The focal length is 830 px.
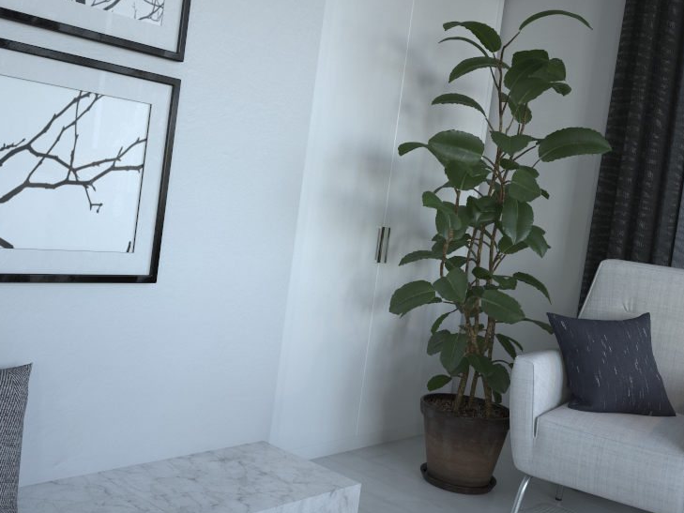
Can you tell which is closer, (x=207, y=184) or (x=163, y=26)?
(x=163, y=26)

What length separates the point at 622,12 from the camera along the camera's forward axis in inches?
121

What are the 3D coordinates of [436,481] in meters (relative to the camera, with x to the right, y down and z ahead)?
(0.31, 0.74, 2.79)

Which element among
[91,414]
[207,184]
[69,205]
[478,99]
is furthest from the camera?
[478,99]

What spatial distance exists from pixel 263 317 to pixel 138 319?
446 mm

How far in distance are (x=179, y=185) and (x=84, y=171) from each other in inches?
11.6

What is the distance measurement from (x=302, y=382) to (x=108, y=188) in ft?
3.58

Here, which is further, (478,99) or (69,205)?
(478,99)

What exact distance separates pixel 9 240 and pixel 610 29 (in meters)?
2.30

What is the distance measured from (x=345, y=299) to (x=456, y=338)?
42 cm

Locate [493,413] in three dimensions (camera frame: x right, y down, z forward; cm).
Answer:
(51, 53, 288)

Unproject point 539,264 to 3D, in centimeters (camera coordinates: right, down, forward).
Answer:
(76, 3, 326)

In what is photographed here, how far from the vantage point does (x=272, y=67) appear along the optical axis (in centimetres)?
233

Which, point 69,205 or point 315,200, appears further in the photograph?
point 315,200

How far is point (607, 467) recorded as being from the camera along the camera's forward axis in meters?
2.24

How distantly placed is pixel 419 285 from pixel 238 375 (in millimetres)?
663

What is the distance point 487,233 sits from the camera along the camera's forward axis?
9.49ft

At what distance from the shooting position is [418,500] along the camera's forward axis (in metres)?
2.66

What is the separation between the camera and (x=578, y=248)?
3157 millimetres

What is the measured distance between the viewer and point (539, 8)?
3.28 metres

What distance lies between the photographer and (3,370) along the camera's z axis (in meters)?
1.77

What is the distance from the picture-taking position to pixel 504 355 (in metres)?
3.35

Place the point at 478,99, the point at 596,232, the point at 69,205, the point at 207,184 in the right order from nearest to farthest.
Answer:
the point at 69,205 < the point at 207,184 < the point at 596,232 < the point at 478,99
